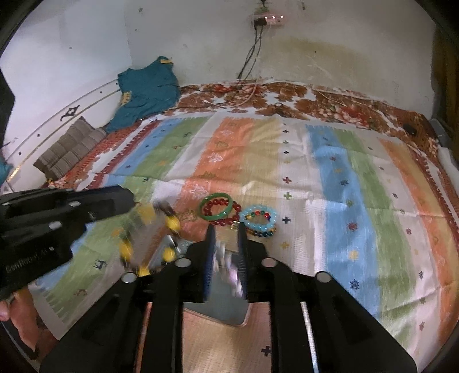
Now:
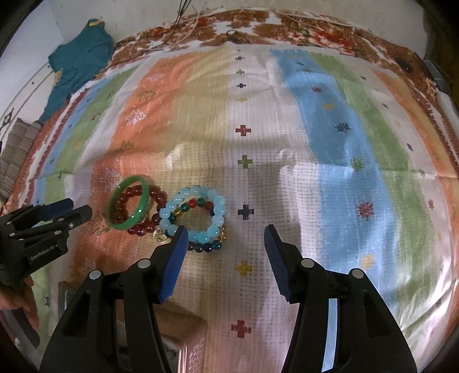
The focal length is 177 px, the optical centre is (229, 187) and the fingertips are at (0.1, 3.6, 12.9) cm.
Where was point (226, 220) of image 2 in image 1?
[275, 222]
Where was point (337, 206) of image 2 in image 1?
[335, 223]
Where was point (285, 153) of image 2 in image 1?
[309, 193]
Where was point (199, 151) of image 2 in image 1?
[263, 187]
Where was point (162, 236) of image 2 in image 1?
[237, 228]
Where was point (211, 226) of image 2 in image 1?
[269, 222]
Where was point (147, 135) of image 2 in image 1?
[225, 172]
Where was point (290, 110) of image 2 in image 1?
[314, 171]
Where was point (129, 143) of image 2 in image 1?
[211, 173]
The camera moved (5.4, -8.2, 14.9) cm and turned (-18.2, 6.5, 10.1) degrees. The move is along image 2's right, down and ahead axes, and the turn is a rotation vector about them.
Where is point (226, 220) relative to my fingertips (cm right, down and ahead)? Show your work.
Same point in image 1: (275, 222)
Lens distortion: small
With the camera's turn undone = (275, 222) rotated by (18.2, -6.5, -10.1) degrees = (254, 159)
Disparity in y = 159 - 220 = -61 px
Pixels from centre = 159 - 187 = -28 px
Depth = (focal length · move down - pixels from centre · move ahead) / disparity = (177 · (-8.2) - (-28) · 14.9) / (-61) = (-1451.4 - (-417.2)) / (-61) = -1034.2 / (-61) = 17.0 cm
Right of the camera = (x - centre x) · depth / focal length = (226 - 229) · 17.0 / 177 = -0.3 cm
Down from the camera = (y - centre y) · depth / focal length = (220 - 187) · 17.0 / 177 = 3.2 cm
From the fingertips = (right, down, depth) - fingertips = (-0.3, 3.2, 17.0) - (0.1, 3.6, 12.9) = (-0.4, -0.4, 4.1) cm
Between the fingers? no
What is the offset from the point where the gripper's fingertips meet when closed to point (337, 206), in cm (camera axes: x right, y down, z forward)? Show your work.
Same point in image 1: (335, 223)
Lens distortion: large, but it has little effect on this depth
With the camera's turn undone = (335, 223) rotated by (18.2, -6.5, -10.1) degrees = (309, 150)
Disparity in y = 150 - 206 = -56 px
Pixels from centre = 150 - 187 = -37 px
Depth = (focal length · move down - pixels from centre · move ahead) / disparity = (177 · (-8.2) - (-37) · 14.9) / (-56) = (-1451.4 - (-551.3)) / (-56) = -900.1 / (-56) = 16.1 cm
Right of the camera ≈ 11.5 cm
Down from the camera ≈ 2.0 cm
From the fingertips = (right, down, depth) - fingertips = (11.5, 2.0, 16.1) - (0.1, 3.6, 12.9) = (11.4, -1.6, 3.2) cm
Between the fingers? no
